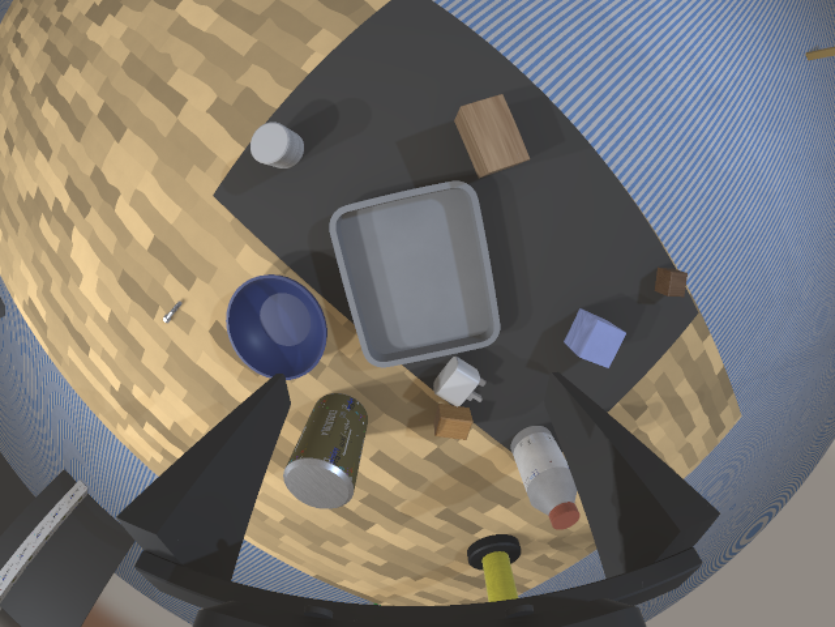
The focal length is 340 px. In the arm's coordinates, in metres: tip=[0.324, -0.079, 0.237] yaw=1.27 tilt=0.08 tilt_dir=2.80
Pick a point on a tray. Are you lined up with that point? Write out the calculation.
Tray: pixel (416, 273)
Where the gripper would land: (416, 279)
Offset right in the picture: about 0.000 m
Offset up in the picture: about 0.006 m
Picture right, in the arm's axes = (cos(yaw), sin(yaw)) = (cos(1.27), sin(1.27)) = (0.296, 0.955)
Picture up, in the arm's axes = (-sin(yaw), cos(yaw)) = (-0.955, 0.296)
Move = offset right * picture right + offset up * picture up = 0.000 * (0.296, 0.955) + 0.006 * (-0.955, 0.296) = (-0.006, 0.002) m
Goal = tip + move = (0.324, -0.079) + (-0.006, 0.002) = (0.318, -0.077) m
Length of the move = sqrt((-0.006)^2 + 0.002^2) = 0.006 m
Lined up (within 0.02 m)? 0.006 < 0.02, so yes
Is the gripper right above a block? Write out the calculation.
Block: pixel (491, 136)
Where the gripper would land: (416, 279)
Offset right in the picture: about 0.062 m
Offset up in the picture: about 0.132 m
Picture right, in the arm's axes = (cos(yaw), sin(yaw)) = (cos(1.27), sin(1.27)) = (0.296, 0.955)
Picture up, in the arm's axes = (-sin(yaw), cos(yaw)) = (-0.955, 0.296)
Move = offset right * picture right + offset up * picture up = 0.062 * (0.296, 0.955) + 0.132 * (-0.955, 0.296) = (-0.108, 0.098) m
Goal = tip + move = (0.324, -0.079) + (-0.108, 0.098) = (0.216, 0.019) m
Length of the move = sqrt((-0.108)^2 + 0.098^2) = 0.146 m
Lined up (within 0.02 m)? 0.146 >= 0.02, so no
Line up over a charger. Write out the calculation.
Charger: pixel (458, 382)
Where the gripper would land: (416, 279)
Offset right in the picture: about 0.042 m
Offset up in the picture: about -0.097 m
Picture right, in the arm's axes = (cos(yaw), sin(yaw)) = (cos(1.27), sin(1.27)) = (0.296, 0.955)
Picture up, in the arm's axes = (-sin(yaw), cos(yaw)) = (-0.955, 0.296)
Move = offset right * picture right + offset up * picture up = 0.042 * (0.296, 0.955) + (-0.097) * (-0.955, 0.296) = (0.105, 0.011) m
Goal = tip + move = (0.324, -0.079) + (0.105, 0.011) = (0.429, -0.068) m
Length of the move = sqrt(0.105^2 + 0.011^2) = 0.106 m
Lined up before the move (within 0.02 m)? 0.106 >= 0.02, so no
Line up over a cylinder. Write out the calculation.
Cylinder: pixel (277, 145)
Where the gripper would land: (416, 279)
Offset right in the picture: about -0.121 m
Offset up in the picture: about 0.131 m
Picture right, in the arm's axes = (cos(yaw), sin(yaw)) = (cos(1.27), sin(1.27)) = (0.296, 0.955)
Picture up, in the arm's axes = (-sin(yaw), cos(yaw)) = (-0.955, 0.296)
Move = offset right * picture right + offset up * picture up = -0.121 * (0.296, 0.955) + 0.131 * (-0.955, 0.296) = (-0.161, -0.077) m
Goal = tip + move = (0.324, -0.079) + (-0.161, -0.077) = (0.163, -0.156) m
Length of the move = sqrt((-0.161)^2 + (-0.077)^2) = 0.178 m
Lined up before the move (within 0.02 m)? 0.178 >= 0.02, so no
